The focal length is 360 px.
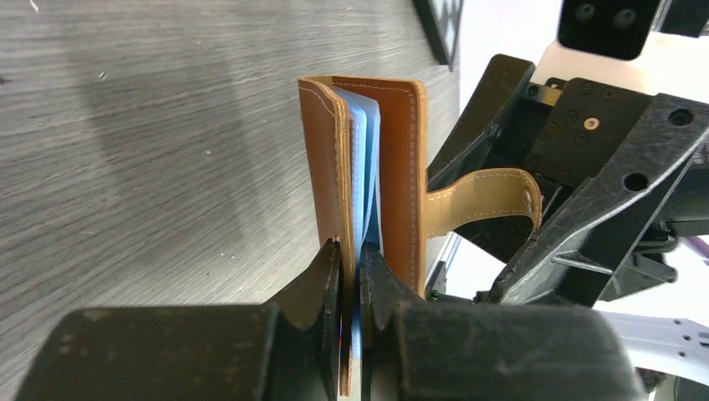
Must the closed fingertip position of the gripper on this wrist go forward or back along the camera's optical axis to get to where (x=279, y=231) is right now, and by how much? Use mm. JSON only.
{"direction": "forward", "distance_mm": 79}

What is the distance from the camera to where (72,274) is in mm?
126

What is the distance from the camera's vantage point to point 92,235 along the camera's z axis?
131 millimetres

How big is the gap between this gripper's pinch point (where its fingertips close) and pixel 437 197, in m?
0.043

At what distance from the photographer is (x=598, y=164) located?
6.61 inches

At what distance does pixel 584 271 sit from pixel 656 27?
12.1 cm

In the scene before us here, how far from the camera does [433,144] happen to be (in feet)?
1.738

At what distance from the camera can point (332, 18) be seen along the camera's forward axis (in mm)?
261

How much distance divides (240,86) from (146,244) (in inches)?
3.60

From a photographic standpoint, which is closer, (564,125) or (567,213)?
(567,213)

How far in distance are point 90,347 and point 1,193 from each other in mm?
114

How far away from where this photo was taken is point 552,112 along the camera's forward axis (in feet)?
0.594

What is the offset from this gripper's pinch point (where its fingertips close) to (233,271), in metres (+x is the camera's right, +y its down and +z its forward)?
(-0.063, 0.020, 0.047)

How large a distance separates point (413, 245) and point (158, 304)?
0.114 meters

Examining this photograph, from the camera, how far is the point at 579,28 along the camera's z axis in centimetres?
18.1

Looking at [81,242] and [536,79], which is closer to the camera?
[81,242]

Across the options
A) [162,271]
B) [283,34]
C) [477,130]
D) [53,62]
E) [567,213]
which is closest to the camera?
[53,62]

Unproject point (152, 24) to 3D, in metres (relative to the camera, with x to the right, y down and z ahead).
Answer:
(-0.082, -0.071, 0.144)

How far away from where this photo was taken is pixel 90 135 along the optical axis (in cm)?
12.8

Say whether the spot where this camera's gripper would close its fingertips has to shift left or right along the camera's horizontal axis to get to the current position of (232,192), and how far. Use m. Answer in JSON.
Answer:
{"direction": "left", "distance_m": 0.061}

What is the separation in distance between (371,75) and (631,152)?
0.228m

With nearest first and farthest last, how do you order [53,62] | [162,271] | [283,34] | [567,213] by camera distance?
1. [53,62]
2. [567,213]
3. [162,271]
4. [283,34]

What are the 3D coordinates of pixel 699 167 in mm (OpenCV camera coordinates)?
(191, -19, 198)

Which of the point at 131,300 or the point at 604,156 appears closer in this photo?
the point at 131,300

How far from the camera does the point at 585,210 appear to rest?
0.136 metres

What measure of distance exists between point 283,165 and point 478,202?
12.2 centimetres

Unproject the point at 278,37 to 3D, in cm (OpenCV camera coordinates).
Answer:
(-4.5, -9.7, 21.2)
